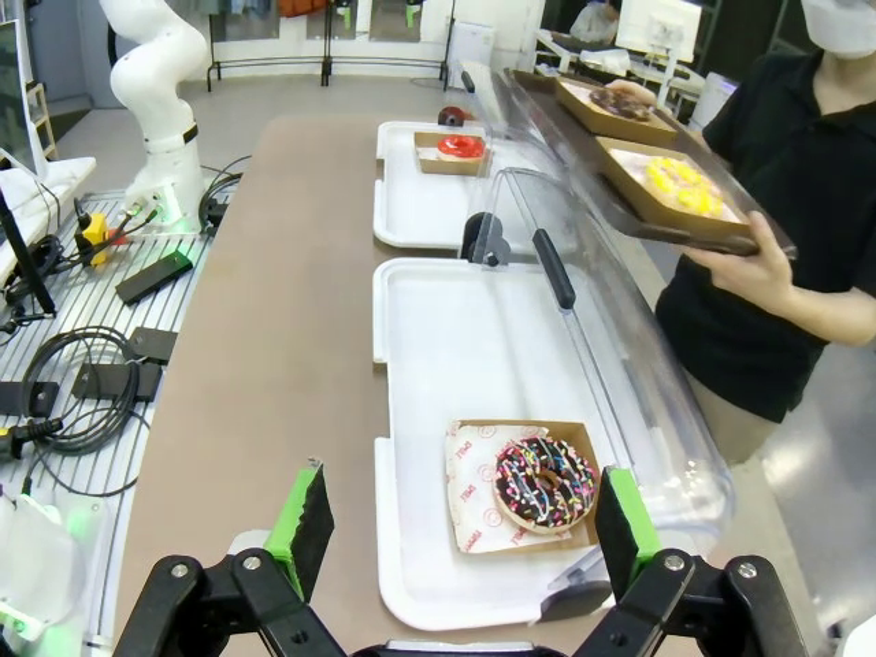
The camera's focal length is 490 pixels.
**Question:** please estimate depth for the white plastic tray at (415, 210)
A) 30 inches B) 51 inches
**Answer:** A) 30 inches

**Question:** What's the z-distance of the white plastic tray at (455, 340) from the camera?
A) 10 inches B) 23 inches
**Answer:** B) 23 inches

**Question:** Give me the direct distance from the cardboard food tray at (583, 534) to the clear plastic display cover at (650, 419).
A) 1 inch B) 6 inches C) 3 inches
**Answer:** B) 6 inches

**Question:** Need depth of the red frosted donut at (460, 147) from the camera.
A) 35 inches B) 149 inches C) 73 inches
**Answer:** A) 35 inches

